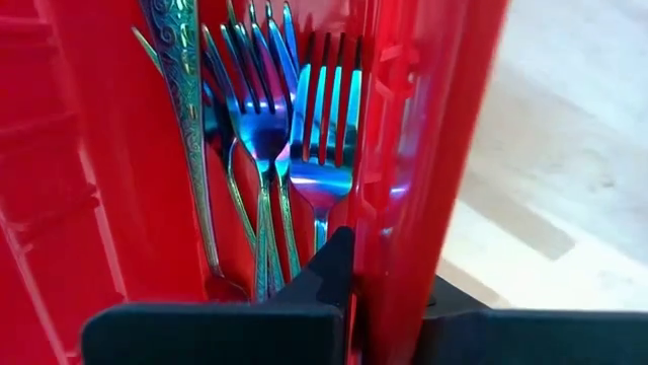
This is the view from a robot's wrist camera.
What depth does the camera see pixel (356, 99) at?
5.4in
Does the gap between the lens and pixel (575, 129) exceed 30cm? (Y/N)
N
